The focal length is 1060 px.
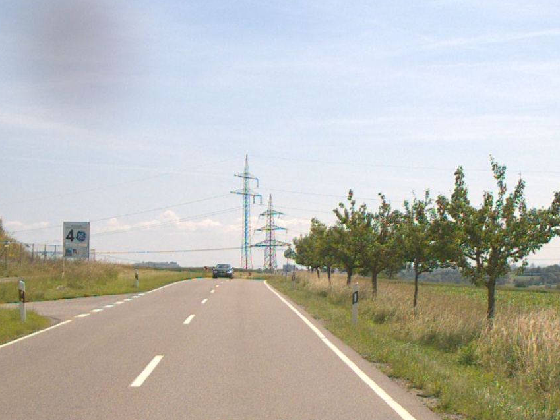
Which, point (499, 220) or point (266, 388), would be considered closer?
point (266, 388)

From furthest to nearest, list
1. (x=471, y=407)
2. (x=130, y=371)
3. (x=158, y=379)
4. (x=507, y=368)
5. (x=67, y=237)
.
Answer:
1. (x=67, y=237)
2. (x=507, y=368)
3. (x=130, y=371)
4. (x=158, y=379)
5. (x=471, y=407)

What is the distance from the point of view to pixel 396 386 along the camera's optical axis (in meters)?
13.5

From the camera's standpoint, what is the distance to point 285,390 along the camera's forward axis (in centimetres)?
1276

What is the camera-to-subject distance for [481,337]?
20814 mm

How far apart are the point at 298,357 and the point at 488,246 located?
6913 mm

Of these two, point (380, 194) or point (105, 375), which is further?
point (380, 194)

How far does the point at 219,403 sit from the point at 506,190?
46.0ft

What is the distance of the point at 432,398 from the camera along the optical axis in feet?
41.6

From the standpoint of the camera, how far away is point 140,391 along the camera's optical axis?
1230 cm

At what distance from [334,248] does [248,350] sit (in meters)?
36.0

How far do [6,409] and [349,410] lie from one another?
3552mm

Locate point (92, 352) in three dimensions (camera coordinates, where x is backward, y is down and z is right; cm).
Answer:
(-1766, 226, -313)

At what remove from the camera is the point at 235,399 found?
38.9 feet

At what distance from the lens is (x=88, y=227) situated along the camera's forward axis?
5353 centimetres

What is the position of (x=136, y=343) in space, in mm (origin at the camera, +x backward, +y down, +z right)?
(-19260, 2318, -2620)

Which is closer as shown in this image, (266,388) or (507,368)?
(266,388)

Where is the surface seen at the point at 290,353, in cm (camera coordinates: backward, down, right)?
(-1800, 232, 18)

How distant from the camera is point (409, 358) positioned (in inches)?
650

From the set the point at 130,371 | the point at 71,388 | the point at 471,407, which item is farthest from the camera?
the point at 130,371

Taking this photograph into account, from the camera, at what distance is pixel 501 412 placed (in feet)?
35.2

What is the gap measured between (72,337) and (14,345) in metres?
2.17

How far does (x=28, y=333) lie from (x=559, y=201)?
12128mm
